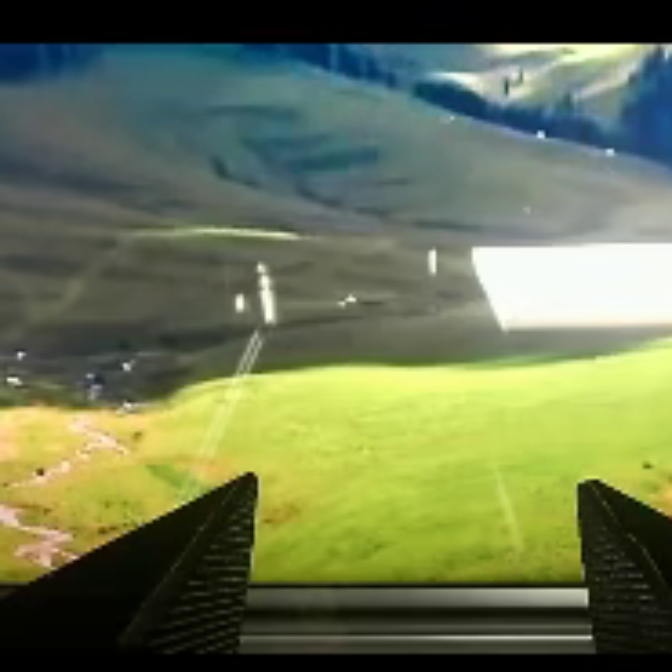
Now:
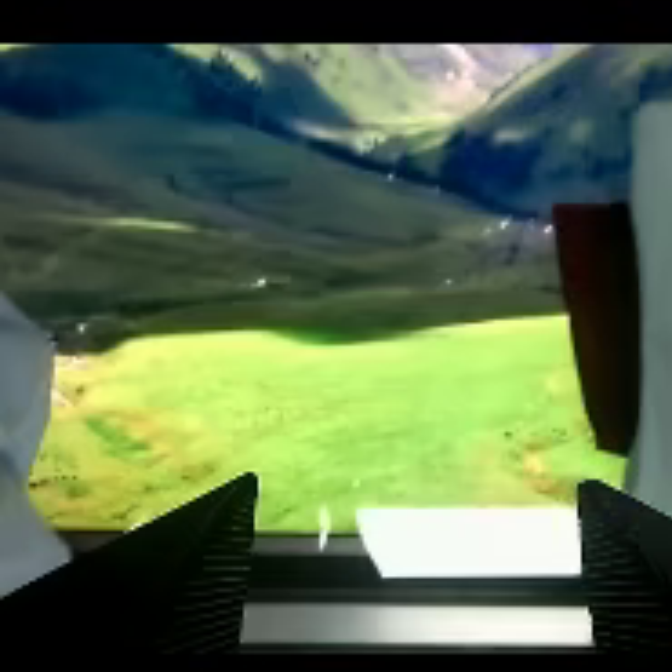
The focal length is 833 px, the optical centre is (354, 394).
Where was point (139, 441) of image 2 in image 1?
hidden
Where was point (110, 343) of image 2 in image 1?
[165, 383]
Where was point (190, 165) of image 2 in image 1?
[242, 141]
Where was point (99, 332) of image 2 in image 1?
[149, 370]
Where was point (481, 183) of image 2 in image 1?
out of view
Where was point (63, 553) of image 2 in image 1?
hidden
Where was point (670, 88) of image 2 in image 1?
out of view
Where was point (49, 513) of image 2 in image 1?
hidden
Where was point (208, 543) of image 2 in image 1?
on the gripper
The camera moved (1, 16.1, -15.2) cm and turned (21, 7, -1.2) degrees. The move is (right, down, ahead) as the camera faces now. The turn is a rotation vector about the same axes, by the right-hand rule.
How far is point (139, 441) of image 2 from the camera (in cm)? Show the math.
Same point in image 1: hidden, so can't triangulate
Depth by eye ≈ 51.6 cm
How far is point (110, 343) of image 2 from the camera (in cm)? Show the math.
Same point in image 1: (165, 383)
Lens distortion: small
With the camera's turn undone = (165, 383) rotated by (-21, -7, 1.2) degrees = (34, 702)
Shift in y = 702 - 343 = 359 px
Pixels from centre = 702 - 394 = 308 px
Depth = (focal length × move down - pixels from centre × move ahead) / shift = (833 × 16.1 - 308 × (-15.2)) / 359 = (13411.3 - (-4681.6)) / 359 = 18092.9 / 359 = 50.4 cm
